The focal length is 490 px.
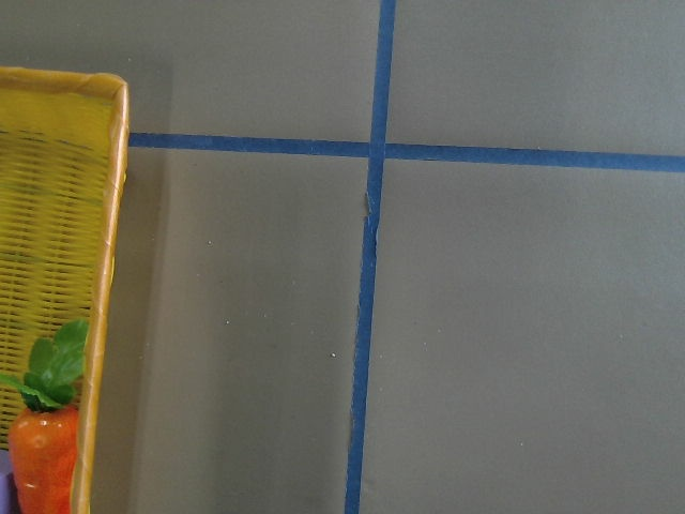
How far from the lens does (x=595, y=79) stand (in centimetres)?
31.9

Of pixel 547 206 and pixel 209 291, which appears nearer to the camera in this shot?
pixel 547 206

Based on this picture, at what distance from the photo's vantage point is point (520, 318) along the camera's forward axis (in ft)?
1.072

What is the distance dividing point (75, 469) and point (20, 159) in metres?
0.218

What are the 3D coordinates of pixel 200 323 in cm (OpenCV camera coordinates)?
(-10.1, 4.8, 35.0)

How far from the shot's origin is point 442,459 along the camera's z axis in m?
0.334

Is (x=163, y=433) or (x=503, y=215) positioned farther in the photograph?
(x=163, y=433)

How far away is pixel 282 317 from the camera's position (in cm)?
34.4

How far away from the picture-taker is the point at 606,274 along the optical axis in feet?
1.051

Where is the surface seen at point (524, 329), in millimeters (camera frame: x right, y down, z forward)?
(119, 49, 326)

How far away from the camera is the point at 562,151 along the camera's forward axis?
0.322m

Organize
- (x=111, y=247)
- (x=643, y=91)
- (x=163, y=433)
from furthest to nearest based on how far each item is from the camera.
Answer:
(x=163, y=433)
(x=643, y=91)
(x=111, y=247)

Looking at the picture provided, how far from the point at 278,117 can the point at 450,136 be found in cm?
11.7

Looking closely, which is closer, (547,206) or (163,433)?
(547,206)

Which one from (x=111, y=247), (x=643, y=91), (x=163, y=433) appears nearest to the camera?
(x=111, y=247)

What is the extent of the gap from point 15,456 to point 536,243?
1.198ft

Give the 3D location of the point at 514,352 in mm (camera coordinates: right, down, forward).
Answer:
(113, 64, 327)

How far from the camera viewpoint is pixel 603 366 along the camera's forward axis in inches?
12.67

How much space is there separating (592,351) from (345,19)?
0.275m

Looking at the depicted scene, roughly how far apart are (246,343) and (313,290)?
0.197 feet

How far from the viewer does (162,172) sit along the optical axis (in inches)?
13.80

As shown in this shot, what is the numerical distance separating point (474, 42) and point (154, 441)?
35.4 centimetres

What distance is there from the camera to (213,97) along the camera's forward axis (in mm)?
346
